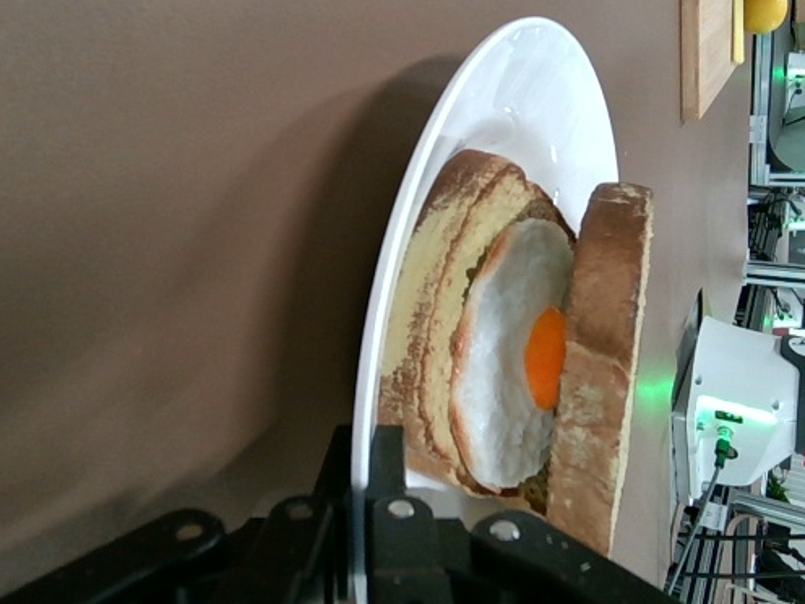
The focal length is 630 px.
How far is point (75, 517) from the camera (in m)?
0.112
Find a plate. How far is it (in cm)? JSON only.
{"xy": [525, 103], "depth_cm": 22.8}
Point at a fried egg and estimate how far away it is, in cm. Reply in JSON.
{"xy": [510, 346], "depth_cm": 19.2}
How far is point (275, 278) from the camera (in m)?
0.151
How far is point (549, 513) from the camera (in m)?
0.178
